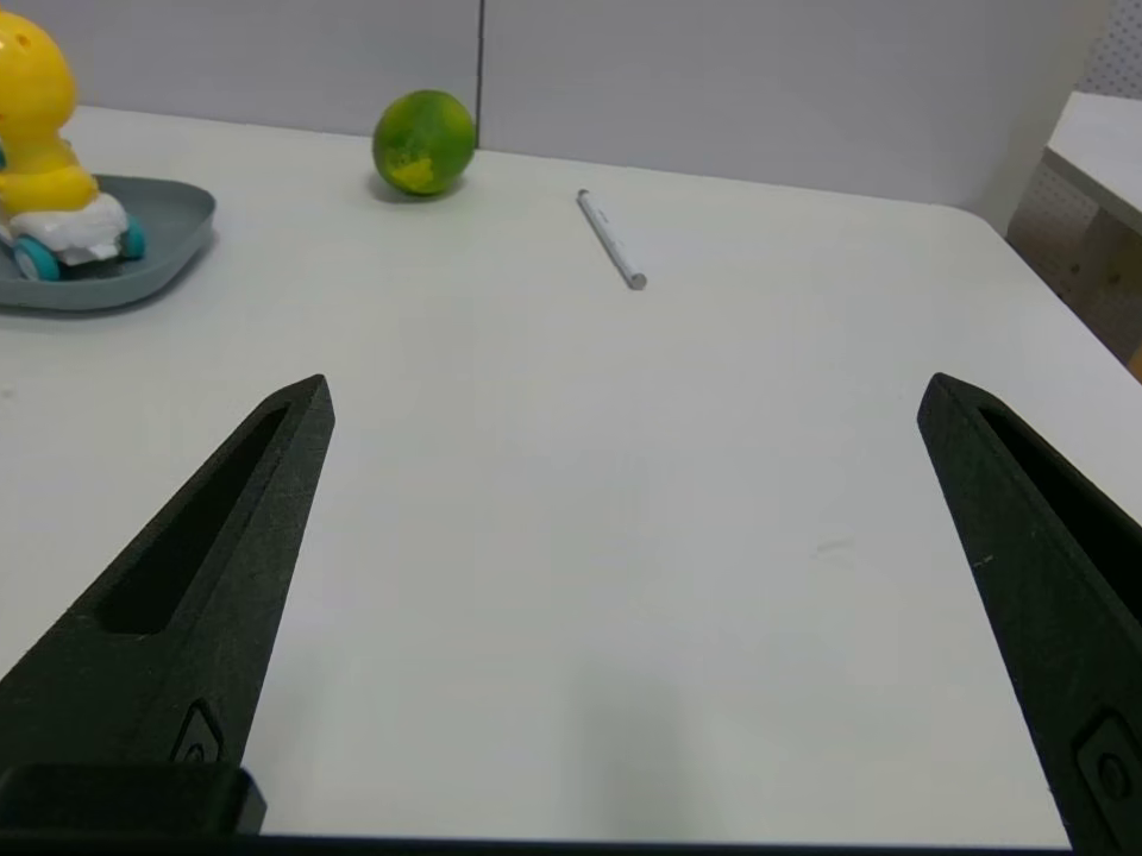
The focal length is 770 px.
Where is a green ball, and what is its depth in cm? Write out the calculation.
Position in the image: (426, 132)
Opposite edges: (387, 181), (460, 102)
Apparent size = sqrt((460 - 387)^2 + (181 - 102)^2) = 108 px
Physical size: about 7.0 cm
Depth = focal length * physical size / apparent size = 770 * 7.0 / 108 = 49.9 cm
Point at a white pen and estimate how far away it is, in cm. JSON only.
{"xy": [632, 275], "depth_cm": 45.0}
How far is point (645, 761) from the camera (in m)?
0.22
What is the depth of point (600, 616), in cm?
25.7
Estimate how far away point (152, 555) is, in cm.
8.2
